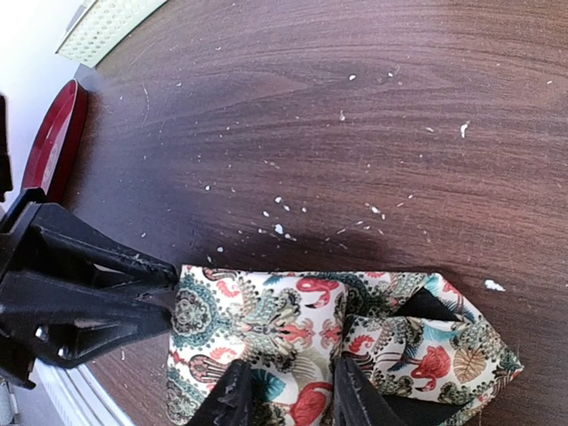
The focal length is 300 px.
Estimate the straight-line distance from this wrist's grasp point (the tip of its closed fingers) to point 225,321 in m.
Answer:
0.03

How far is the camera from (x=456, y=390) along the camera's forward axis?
0.09 metres

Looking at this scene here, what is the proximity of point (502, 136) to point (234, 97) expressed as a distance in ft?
0.54

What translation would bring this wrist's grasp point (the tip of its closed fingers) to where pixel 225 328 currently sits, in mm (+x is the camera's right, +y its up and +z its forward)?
(-23, 14, 6)

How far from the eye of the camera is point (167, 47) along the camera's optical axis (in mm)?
274

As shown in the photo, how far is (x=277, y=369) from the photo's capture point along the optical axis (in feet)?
0.28

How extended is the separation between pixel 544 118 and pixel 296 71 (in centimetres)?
14.0

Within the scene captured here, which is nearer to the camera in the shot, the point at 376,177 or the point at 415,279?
the point at 415,279

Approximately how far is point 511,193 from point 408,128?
0.06 m

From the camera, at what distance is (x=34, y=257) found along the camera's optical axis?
0.11m

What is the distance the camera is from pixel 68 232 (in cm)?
12.1

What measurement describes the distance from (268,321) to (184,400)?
5.6 centimetres

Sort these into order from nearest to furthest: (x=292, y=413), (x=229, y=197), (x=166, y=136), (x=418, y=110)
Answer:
(x=292, y=413)
(x=418, y=110)
(x=229, y=197)
(x=166, y=136)

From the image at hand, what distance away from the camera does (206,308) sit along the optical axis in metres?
0.11

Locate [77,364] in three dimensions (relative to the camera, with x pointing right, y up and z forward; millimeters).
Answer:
(-111, -81, 118)

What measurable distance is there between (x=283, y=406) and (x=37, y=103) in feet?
2.47

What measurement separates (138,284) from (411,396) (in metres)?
0.14

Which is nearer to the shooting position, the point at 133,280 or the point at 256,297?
the point at 256,297

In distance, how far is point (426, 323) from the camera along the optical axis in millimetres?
99

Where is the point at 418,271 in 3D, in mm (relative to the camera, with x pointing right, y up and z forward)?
(54, -25, 115)

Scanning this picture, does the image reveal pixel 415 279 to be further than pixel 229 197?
No

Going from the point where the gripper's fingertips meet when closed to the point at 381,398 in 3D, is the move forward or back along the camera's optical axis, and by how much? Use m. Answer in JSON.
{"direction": "back", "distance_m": 0.027}

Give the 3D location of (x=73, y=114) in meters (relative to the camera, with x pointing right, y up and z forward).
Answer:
(-0.300, 0.135, 0.333)

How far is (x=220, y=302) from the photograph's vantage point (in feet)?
0.34

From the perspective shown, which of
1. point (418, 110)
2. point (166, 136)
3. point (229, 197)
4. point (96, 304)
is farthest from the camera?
point (166, 136)

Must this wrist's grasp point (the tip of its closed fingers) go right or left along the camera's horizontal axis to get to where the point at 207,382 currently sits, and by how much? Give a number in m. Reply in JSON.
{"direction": "left", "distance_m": 0.032}

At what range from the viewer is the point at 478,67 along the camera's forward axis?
0.12 m
